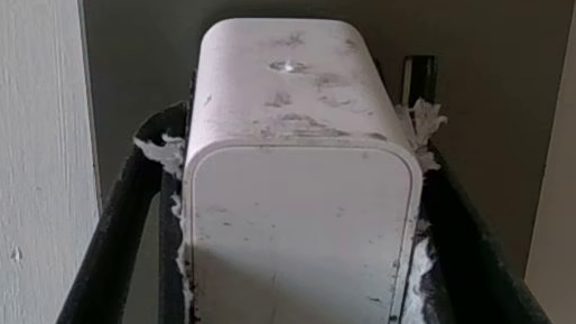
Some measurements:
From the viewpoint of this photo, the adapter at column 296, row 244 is 4.0 in away.
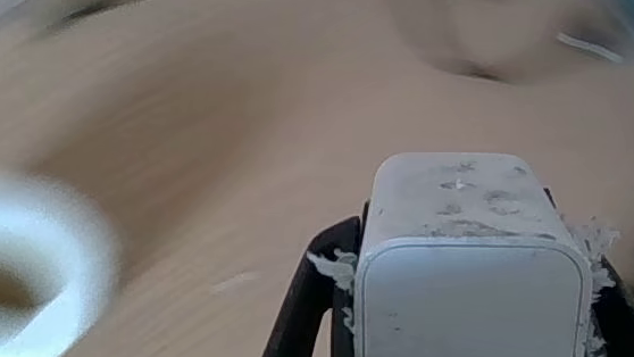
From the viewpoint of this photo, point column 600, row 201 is 23.4 in away.
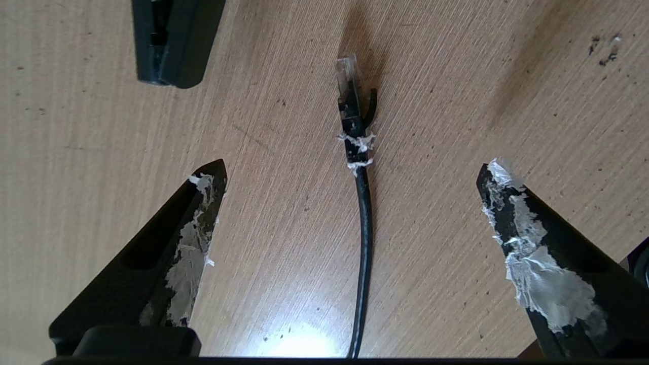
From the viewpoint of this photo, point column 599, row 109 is 5.1 in away.
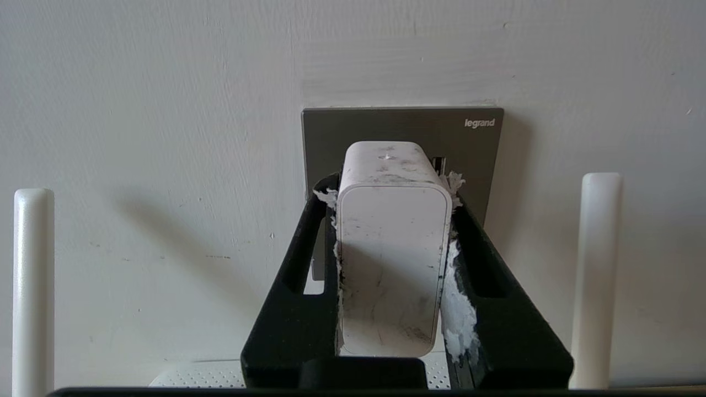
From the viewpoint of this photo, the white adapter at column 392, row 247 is 4.1 in away.
